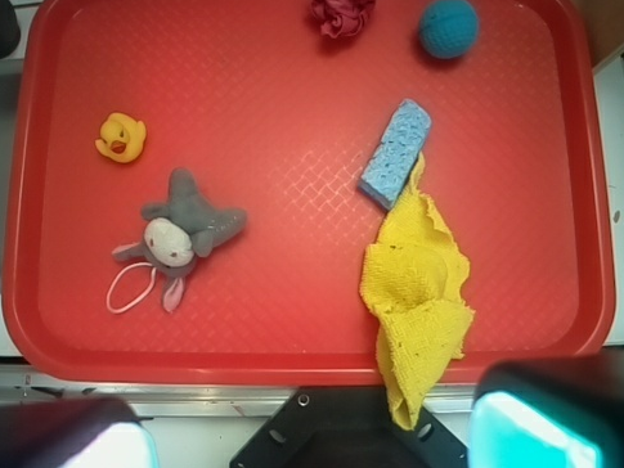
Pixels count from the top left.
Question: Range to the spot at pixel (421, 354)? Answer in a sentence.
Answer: The spot at pixel (421, 354) sits about 23 cm away.

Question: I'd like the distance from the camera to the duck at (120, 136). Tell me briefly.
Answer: About 28 cm from the camera.

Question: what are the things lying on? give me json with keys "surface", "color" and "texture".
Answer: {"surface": "tray", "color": "red", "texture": "fine crosshatch pattern"}

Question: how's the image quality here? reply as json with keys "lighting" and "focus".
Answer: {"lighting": "bright enough to see everything, with a soft glare on the middle of the surface", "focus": "mostly clear in the middle, blurry on the gripper parts at the bottom"}

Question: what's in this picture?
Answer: a red tray seen from above, holding a yellow rubber duck, a grey plush animal with a loop of string, a blue sponge, a crumpled yellow cloth, a blue ball and a crumpled dark red thing, with parts of a gripper at the bottom edge.

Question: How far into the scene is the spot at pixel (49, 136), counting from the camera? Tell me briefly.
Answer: Looks like 30 cm.

